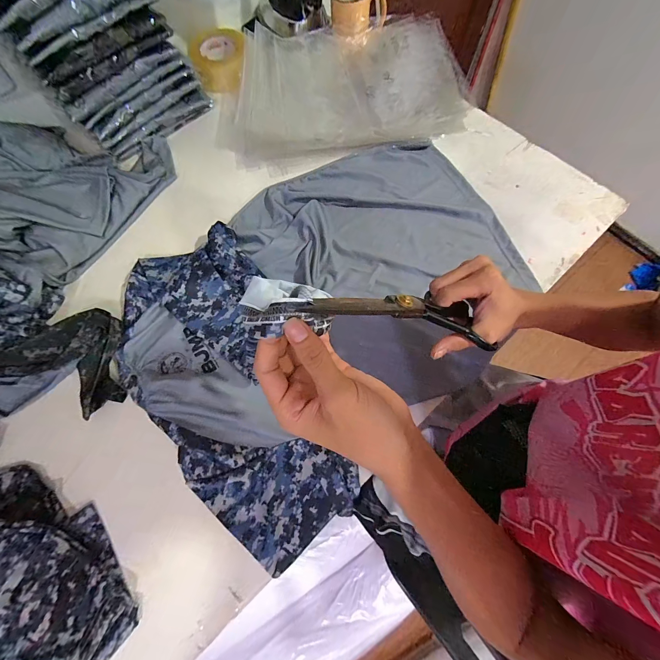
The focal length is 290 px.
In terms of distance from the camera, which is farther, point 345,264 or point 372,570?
point 372,570

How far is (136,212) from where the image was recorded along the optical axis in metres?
0.537

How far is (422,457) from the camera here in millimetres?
206

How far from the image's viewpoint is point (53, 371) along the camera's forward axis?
17.26 inches

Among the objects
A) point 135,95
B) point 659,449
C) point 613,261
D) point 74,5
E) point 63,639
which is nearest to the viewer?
point 659,449

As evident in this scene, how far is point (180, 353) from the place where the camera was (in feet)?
1.491

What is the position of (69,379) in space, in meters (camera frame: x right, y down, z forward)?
(-0.405, 0.078, 0.444)

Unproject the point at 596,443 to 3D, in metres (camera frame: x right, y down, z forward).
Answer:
(0.232, 0.099, 0.248)

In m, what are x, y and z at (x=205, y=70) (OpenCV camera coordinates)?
(-0.264, -0.549, 0.604)

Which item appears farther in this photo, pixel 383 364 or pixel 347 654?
pixel 347 654

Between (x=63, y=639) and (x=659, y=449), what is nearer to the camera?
(x=659, y=449)

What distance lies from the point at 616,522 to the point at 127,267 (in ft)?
2.390

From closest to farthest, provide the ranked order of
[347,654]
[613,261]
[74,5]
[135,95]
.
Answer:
[74,5] < [135,95] < [347,654] < [613,261]

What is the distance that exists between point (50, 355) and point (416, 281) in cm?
58.3

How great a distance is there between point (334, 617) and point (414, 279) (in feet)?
3.691

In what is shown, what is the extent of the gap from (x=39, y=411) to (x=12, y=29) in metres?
0.531

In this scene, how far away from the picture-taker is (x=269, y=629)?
0.905m

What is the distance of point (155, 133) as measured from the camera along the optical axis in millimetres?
577

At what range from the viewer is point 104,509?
38.3cm

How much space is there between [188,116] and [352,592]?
139.2cm

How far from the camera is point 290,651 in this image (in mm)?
896

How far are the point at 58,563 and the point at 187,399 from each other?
0.240m

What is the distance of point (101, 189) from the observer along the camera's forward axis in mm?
513
